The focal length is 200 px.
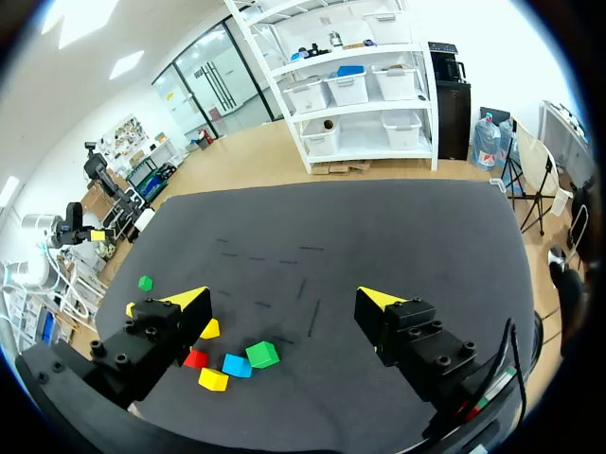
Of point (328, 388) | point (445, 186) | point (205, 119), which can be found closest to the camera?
point (328, 388)

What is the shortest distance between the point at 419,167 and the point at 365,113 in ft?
2.331

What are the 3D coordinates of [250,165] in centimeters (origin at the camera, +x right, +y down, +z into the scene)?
(-52.1, -73.1, 253.0)

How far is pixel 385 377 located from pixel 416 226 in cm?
24.0

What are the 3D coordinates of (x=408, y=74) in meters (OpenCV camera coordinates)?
(0.745, -0.923, 0.836)

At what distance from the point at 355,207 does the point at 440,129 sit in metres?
1.427

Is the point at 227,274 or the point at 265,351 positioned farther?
the point at 227,274

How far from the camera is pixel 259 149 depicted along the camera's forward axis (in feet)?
9.135

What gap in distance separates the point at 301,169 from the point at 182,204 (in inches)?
57.89

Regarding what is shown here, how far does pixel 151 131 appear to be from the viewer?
3.673m

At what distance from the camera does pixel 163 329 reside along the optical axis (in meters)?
0.062

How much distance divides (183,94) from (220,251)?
4.894 m

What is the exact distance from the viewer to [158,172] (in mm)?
3779

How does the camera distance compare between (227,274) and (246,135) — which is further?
(246,135)

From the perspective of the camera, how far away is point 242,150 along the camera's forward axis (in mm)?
3039

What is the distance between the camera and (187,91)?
3419 millimetres

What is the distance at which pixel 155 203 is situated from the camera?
10.664ft

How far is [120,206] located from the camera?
6.243ft

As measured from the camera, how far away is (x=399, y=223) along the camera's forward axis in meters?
0.307

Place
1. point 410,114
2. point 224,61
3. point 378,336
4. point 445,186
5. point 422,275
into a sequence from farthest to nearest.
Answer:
1. point 224,61
2. point 410,114
3. point 445,186
4. point 422,275
5. point 378,336

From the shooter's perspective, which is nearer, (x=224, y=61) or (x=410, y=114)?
(x=410, y=114)

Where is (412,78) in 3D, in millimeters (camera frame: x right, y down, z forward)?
(777, -908, 847)

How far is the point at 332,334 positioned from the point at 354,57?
70.97 inches
